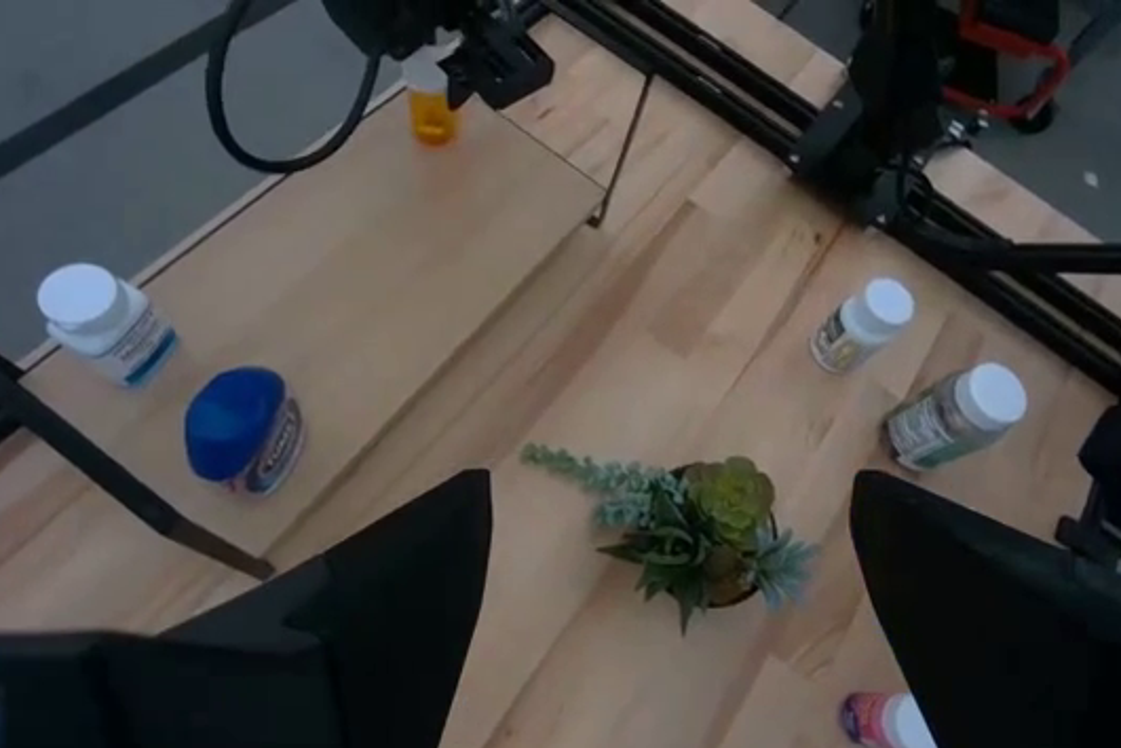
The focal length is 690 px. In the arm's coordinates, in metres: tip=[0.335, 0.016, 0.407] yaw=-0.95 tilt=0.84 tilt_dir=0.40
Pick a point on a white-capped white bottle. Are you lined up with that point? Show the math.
White-capped white bottle: at (104, 324)
Where the gripper would land if it went straight down: (490, 675)
Offset right in the picture ≈ -0.245 m
Offset up in the picture ≈ 0.175 m
Picture right, in the arm's axes = (cos(yaw), sin(yaw)) = (cos(-0.95), sin(-0.95)) = (0.582, -0.813)
Picture up, in the arm's axes = (-sin(yaw), cos(yaw)) = (0.813, 0.582)
Move = offset right · picture right + offset up · picture up = -0.245 · (0.582, -0.813) + 0.175 · (0.813, 0.582) = (0.000, 0.301) m
Goal = tip + move = (0.335, 0.016) + (0.000, 0.301) = (0.335, 0.317) m
Length of the move = √(0.000² + 0.301²) = 0.301 m
Lined up (within 0.02 m)? 0.301 ≥ 0.02, so no
